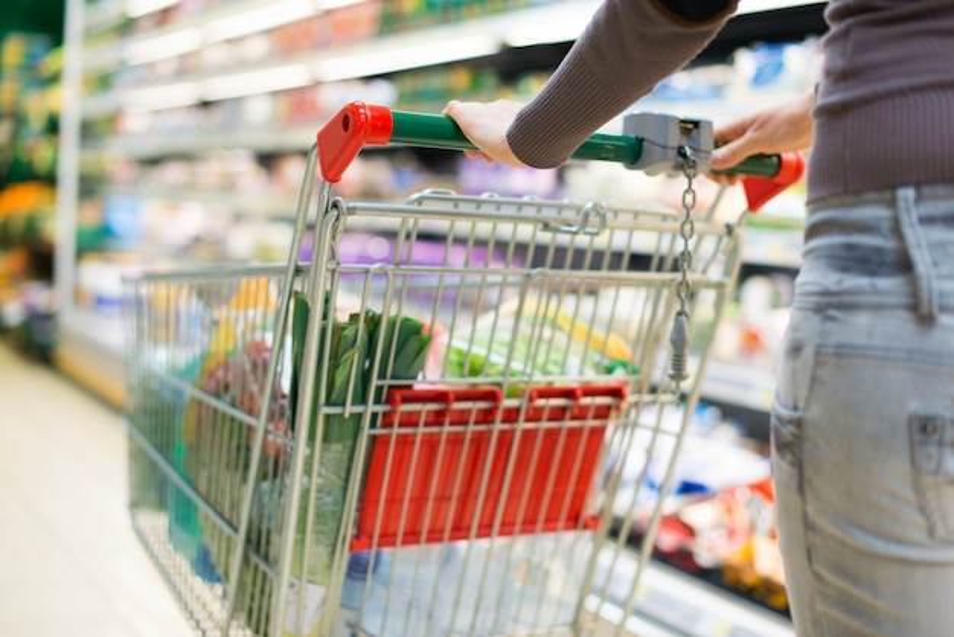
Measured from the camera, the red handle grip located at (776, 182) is 155.8 cm away.
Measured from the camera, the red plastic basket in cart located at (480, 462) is 149.3 cm away.
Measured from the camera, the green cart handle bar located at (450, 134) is 132.5 cm away.
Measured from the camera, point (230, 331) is 159.3 cm away.
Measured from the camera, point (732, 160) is 149.3 cm away.
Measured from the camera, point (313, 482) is 139.3 cm away.
